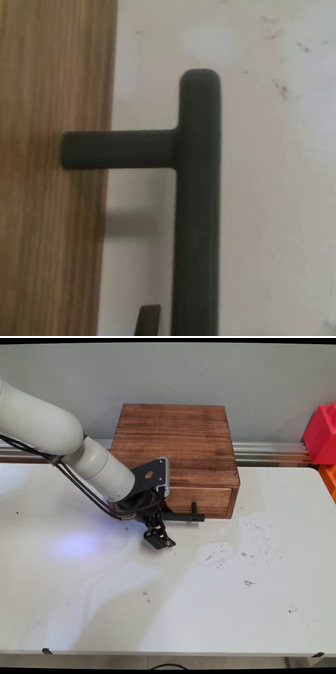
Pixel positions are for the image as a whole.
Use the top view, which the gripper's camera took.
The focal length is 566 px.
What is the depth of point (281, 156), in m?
0.26
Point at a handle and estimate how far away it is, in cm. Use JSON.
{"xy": [197, 230], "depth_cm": 17.7}
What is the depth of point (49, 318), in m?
0.18
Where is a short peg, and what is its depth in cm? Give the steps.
Pixel: (119, 148)
Edges: (61, 151), (175, 148)
Size in pixels = sqrt((175 - 61)^2 + (151 - 148)^2) = 114 px
True size: about 4.0 cm
Depth = focal length * true size / size in pixels = 566 * 4.0 / 114 = 19.9 cm
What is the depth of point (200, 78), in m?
0.19
